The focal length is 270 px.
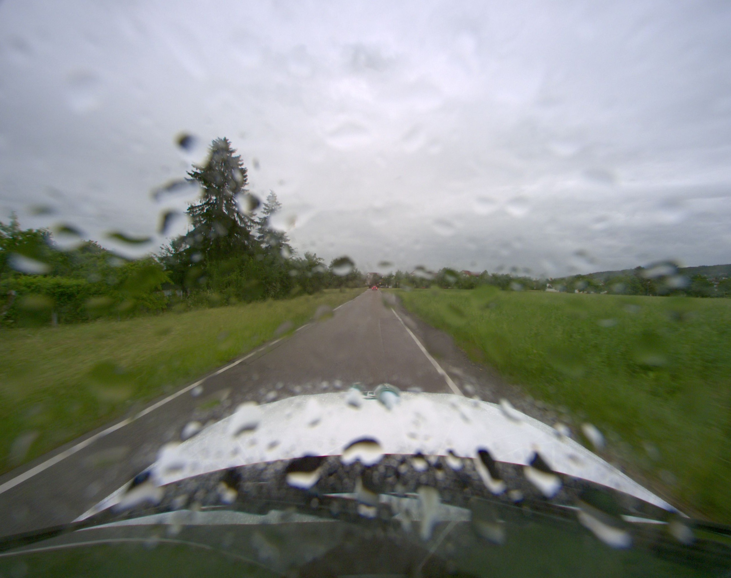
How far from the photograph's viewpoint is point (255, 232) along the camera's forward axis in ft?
113

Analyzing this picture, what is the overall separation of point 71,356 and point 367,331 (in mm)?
7107

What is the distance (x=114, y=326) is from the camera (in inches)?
350

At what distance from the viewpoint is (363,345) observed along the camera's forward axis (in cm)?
742

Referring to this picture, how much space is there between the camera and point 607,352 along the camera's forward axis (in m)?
4.92

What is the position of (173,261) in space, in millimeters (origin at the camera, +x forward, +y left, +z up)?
(29670, 21331, 2802)

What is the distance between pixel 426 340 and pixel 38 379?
782cm

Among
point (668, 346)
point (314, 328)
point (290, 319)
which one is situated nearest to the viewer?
point (668, 346)

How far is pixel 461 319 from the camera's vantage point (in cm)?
872

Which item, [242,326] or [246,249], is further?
[246,249]

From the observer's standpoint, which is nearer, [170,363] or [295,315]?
[170,363]

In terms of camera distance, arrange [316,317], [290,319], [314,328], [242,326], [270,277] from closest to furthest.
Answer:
[242,326] < [314,328] < [290,319] < [316,317] < [270,277]

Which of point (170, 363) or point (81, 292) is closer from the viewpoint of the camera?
point (170, 363)

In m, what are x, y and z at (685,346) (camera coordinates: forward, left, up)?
(4.32, -4.97, -0.92)

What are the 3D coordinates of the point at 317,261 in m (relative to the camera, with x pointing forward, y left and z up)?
(48.35, 9.40, 4.53)

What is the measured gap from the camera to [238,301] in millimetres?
26277

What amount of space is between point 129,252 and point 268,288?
40.2ft

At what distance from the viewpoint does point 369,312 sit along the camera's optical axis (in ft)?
56.6

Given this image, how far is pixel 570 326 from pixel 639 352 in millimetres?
2138

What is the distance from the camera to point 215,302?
73.9 feet

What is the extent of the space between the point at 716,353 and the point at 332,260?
61770 mm

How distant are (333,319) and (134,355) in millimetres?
8481

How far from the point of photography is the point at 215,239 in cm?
2995
